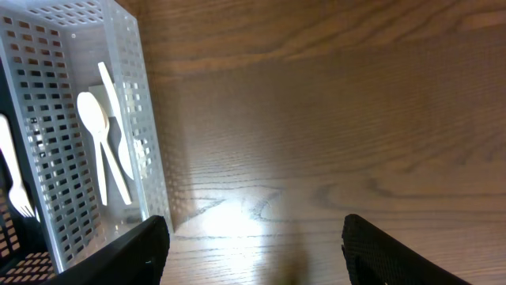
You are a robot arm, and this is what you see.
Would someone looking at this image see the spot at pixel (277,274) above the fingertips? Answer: no
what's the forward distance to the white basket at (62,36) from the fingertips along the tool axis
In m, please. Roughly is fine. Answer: 0.29 metres
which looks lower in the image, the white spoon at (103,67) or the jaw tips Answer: the jaw tips
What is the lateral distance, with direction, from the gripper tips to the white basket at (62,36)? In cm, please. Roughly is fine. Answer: 25 centimetres to the left
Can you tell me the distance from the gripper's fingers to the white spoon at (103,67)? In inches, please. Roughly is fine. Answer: 14 inches
